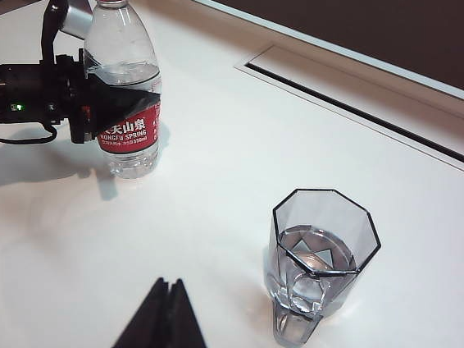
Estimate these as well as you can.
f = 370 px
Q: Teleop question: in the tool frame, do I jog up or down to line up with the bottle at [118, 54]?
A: Down.
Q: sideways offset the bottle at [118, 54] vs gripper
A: 7.9 centimeters left.
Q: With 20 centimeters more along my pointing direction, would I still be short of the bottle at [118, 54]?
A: Yes.
